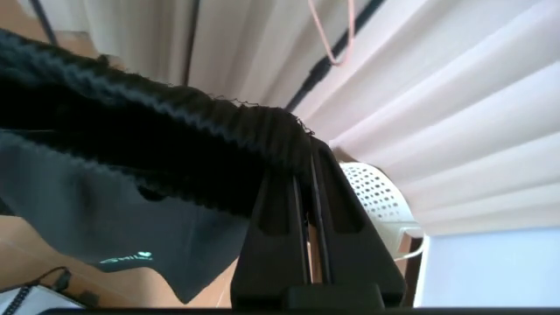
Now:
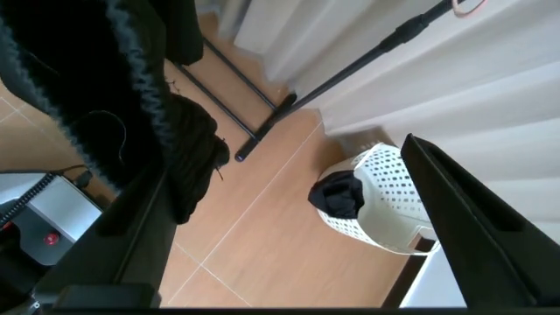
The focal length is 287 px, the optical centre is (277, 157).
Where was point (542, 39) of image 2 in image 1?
[431, 49]
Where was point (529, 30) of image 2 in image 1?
[420, 43]
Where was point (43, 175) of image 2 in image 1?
[18, 290]
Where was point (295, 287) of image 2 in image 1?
out of view
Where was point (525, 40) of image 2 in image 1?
[420, 52]
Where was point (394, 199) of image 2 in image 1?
[373, 210]
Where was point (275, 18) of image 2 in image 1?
[215, 79]
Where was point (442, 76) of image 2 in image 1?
[370, 93]
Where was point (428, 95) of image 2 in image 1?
[365, 112]
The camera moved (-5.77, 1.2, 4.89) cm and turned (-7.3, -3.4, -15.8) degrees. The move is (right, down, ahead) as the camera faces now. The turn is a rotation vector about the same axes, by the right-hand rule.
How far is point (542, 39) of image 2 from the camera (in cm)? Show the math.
In image 1: (431, 49)
Lens distortion: small
With the camera's turn undone = (431, 49) rotated by (7.3, 3.4, 15.8) degrees = (493, 54)
Parallax in x = 493 - 542 = -49 px
Pixels from centre = 493 - 277 = 216 px
Depth = (focal length * move right - pixels from centre * move ahead) / parallax = (287 * (-5.77) - 216 * 4.89) / (-49) = (-1655.99 - 1056.24) / (-49) = -2712.23 / (-49) = 55.4 cm
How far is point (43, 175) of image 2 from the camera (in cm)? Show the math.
In image 1: (18, 290)
Lens distortion: small
With the camera's turn undone = (18, 290) rotated by (7.3, 3.4, 15.8) degrees = (36, 177)
Parallax in x = 36 - 43 = -7 px, too small to triangulate
Estimated depth ~ 74.6 cm
